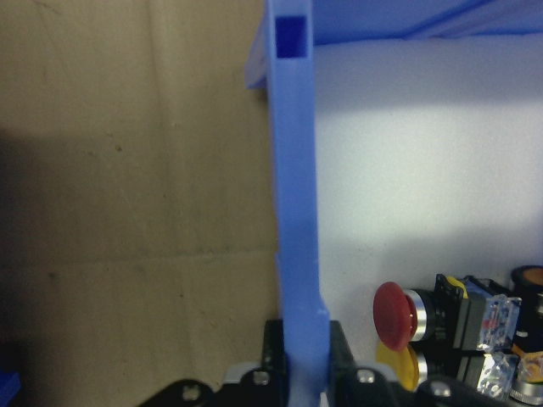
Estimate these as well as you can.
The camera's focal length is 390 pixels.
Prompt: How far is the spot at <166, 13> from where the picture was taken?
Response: Approximately 23.0 centimetres.

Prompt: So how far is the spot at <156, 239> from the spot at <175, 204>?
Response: Approximately 2.7 centimetres.

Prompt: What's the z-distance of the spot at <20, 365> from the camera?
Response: Approximately 27.5 centimetres.

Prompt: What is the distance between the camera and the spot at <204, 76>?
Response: Approximately 23.9 centimetres.

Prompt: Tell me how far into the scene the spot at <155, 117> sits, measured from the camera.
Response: Approximately 24.3 centimetres.

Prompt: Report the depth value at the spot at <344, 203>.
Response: Approximately 24.5 centimetres.

